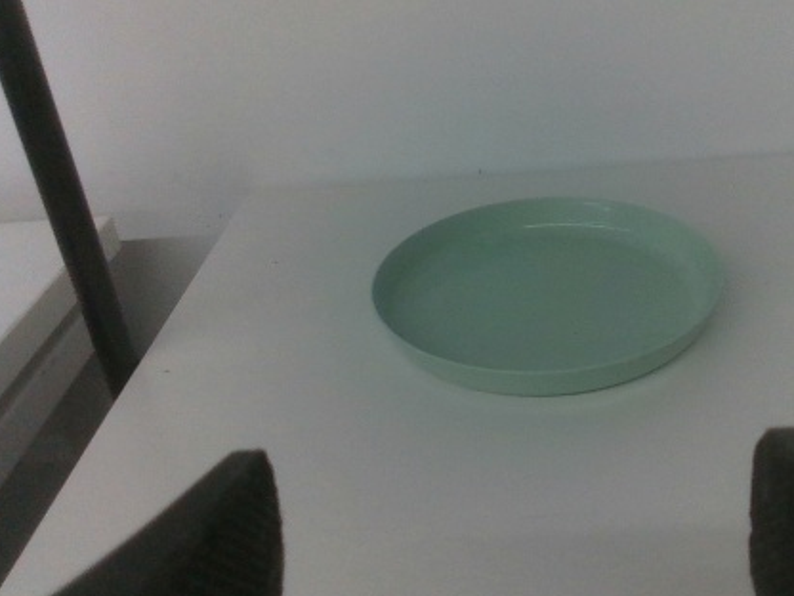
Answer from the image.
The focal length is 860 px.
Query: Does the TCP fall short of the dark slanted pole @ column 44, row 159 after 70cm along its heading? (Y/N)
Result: N
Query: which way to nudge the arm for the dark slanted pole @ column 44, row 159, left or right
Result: left
